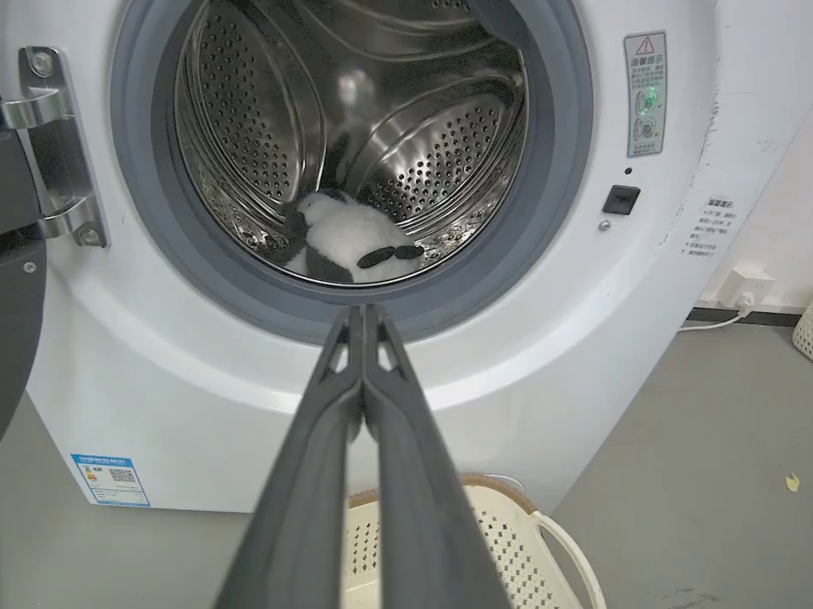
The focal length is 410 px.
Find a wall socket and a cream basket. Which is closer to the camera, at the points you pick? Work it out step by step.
Wall socket: at (747, 280), depth: about 94.4 cm
Cream basket: at (514, 523), depth: about 46.0 cm
Compare the depths: 46.0 < 94.4
Closer to the camera: cream basket
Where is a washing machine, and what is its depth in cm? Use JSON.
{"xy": [89, 140], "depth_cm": 28.8}
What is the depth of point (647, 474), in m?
0.67
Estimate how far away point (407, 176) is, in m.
0.71
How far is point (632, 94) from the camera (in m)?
0.27
